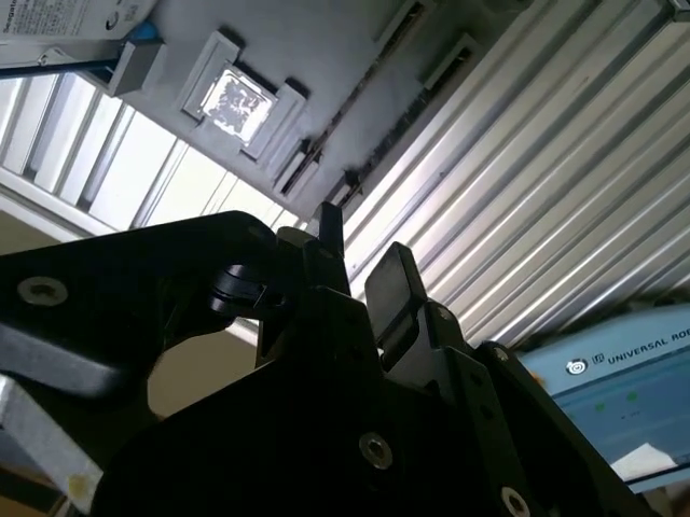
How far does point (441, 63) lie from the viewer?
24.5 centimetres

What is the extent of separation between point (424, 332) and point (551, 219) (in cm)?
25.2

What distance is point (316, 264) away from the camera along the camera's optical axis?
109 mm

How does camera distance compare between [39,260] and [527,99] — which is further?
[527,99]

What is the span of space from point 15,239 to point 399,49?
1.056ft

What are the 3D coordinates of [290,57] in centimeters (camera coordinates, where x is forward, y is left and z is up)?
(25.8, 3.3, 12.2)

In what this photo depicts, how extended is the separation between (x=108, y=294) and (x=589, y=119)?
0.31 meters

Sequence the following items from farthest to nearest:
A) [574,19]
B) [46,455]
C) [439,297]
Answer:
[439,297]
[574,19]
[46,455]

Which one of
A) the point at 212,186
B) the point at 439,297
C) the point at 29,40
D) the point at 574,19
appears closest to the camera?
the point at 29,40

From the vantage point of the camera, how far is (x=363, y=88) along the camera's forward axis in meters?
0.27

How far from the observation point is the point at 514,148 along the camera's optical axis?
293mm

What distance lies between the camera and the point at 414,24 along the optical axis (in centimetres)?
24.0

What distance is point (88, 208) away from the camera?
317mm

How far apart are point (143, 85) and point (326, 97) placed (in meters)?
0.12

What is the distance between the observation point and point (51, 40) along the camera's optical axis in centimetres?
17.9

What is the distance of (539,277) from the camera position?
1.129 feet

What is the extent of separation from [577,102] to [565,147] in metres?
0.03

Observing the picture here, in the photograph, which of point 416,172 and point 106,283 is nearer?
point 106,283

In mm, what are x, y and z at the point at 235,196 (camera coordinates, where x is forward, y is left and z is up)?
(311, 79, 45)

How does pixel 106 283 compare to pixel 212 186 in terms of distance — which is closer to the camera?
pixel 106 283

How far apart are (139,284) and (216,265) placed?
0.058ft

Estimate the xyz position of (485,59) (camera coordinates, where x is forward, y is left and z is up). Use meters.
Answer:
(0.266, -0.089, 0.125)

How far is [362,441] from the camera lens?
6.2 cm
